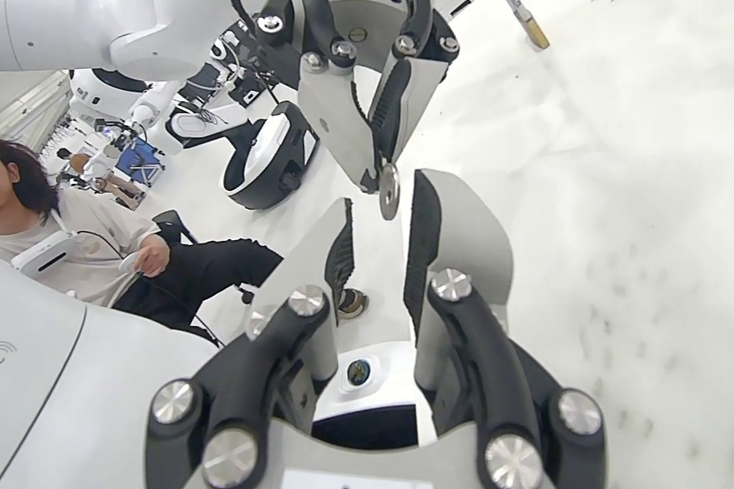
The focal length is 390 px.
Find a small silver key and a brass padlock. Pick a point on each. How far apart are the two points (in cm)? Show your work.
Small silver key: pixel (390, 194), depth ≈ 13.5 cm
Brass padlock: pixel (529, 22), depth ≈ 35.9 cm
Difference in the image plane ≈ 21.8 cm
Depth difference = 35.9 − 13.5 = 22.4 cm
Distance = √(difference in the image plane² + depth difference²) = √(21.8² + 22.4²) = 31.3 cm
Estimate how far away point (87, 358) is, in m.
0.286
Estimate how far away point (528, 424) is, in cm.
6.1
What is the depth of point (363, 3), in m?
0.159
